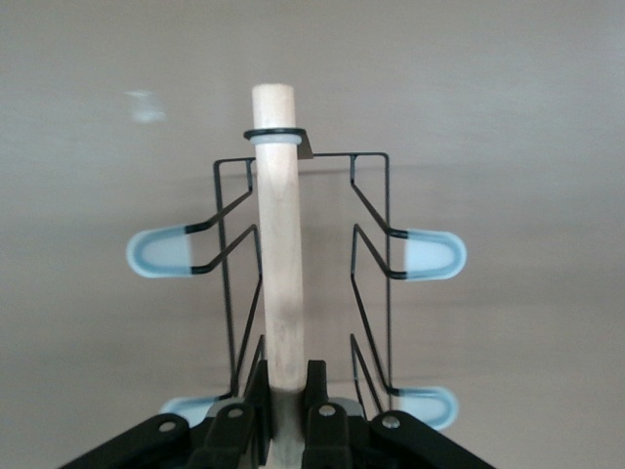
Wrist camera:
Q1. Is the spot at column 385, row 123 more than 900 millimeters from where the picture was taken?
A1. No

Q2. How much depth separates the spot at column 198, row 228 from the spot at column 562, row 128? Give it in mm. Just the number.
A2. 222

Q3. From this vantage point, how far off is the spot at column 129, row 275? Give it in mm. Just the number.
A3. 416

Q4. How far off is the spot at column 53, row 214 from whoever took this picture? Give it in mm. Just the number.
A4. 405

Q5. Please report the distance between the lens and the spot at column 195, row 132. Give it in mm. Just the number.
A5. 386

